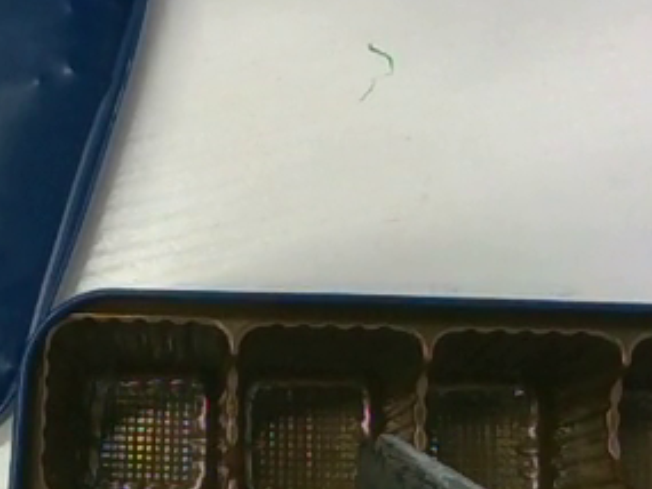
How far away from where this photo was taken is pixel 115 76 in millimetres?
291

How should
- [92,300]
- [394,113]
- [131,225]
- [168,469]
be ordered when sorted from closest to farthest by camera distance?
[92,300], [168,469], [131,225], [394,113]

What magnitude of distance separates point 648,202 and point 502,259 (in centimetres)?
4.4

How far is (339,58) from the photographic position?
304 millimetres

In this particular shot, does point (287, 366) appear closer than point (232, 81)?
Yes

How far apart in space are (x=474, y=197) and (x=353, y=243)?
0.121 ft

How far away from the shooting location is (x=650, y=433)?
0.853 ft

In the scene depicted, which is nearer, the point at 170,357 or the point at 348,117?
the point at 170,357

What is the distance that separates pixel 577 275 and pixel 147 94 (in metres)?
0.13

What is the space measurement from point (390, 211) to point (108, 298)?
0.337ft

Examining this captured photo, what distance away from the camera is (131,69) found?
0.29 m

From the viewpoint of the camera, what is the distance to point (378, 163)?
296mm

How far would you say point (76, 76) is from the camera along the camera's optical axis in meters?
0.29

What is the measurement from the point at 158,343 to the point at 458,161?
0.375ft

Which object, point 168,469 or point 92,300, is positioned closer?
point 92,300

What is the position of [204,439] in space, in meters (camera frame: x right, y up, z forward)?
(-0.029, -0.047, 0.236)

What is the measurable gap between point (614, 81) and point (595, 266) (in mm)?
56

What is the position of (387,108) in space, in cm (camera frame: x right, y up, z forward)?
(1.6, 3.9, 30.1)

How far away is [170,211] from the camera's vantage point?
0.28 metres

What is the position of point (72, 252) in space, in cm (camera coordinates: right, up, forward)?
(-7.1, -0.2, 27.2)

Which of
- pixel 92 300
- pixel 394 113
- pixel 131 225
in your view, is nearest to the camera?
pixel 92 300

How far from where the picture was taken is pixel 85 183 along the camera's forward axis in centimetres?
27.9

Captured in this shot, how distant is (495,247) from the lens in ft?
0.96
